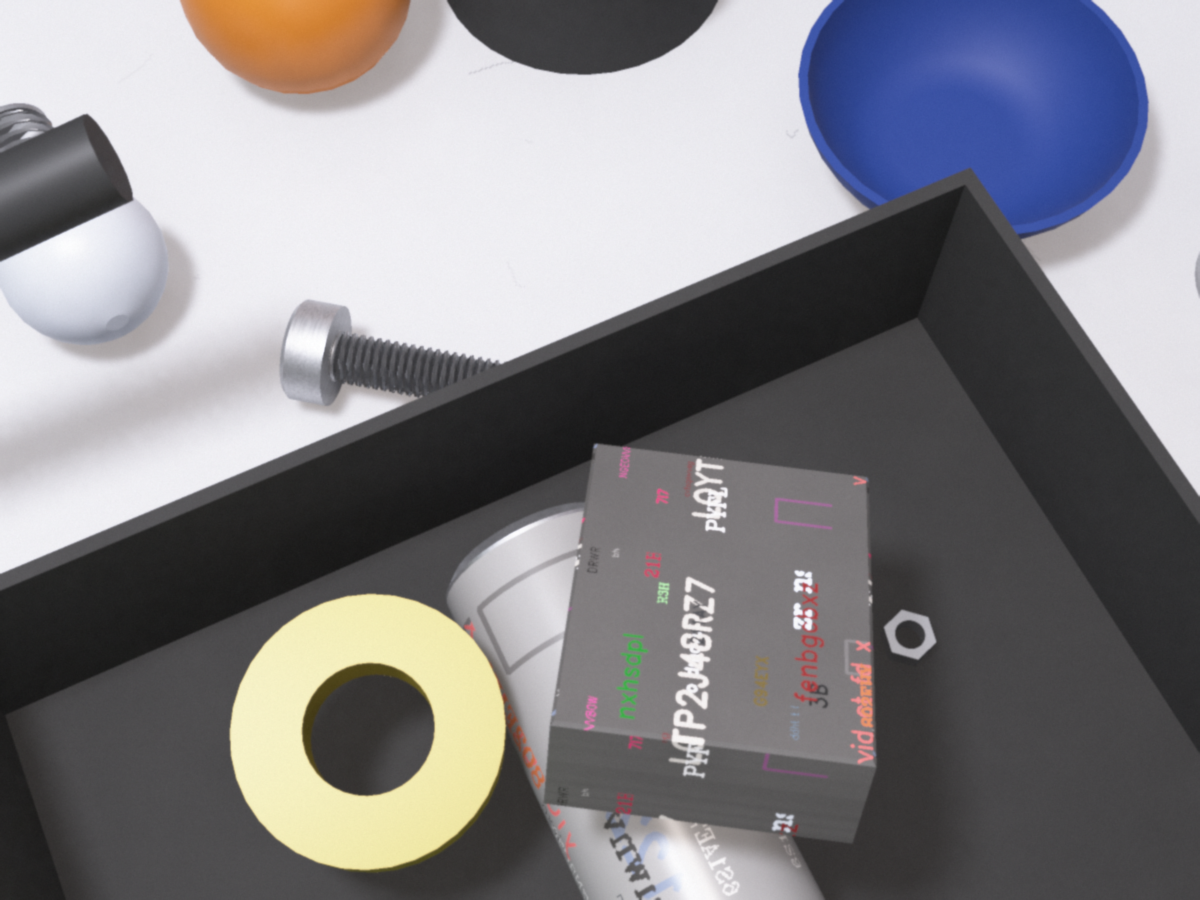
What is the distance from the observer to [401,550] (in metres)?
0.46

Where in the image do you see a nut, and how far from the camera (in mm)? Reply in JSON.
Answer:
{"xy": [913, 624], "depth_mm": 448}

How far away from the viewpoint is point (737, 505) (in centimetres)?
37.9

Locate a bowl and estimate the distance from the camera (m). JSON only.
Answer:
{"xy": [976, 101], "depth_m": 0.528}

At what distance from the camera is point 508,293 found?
0.50m

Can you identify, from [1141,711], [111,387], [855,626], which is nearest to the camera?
[855,626]

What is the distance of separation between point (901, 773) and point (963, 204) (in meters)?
0.16

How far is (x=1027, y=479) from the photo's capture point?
46.8 cm

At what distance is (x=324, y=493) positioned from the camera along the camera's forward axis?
414 mm

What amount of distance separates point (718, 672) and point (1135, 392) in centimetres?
21.1

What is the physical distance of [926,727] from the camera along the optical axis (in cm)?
44.0

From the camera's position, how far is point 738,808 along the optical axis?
1.122 feet

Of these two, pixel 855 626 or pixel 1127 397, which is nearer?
pixel 855 626

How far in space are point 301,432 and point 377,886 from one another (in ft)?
0.45

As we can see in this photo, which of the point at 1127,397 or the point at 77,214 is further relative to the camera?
the point at 1127,397

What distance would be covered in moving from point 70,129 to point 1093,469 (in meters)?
0.27

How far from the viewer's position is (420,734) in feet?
1.44

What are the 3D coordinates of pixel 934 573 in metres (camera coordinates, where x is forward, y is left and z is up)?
(0.459, -0.096, -0.036)

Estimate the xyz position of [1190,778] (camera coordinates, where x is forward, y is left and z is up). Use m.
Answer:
(0.434, -0.161, -0.089)
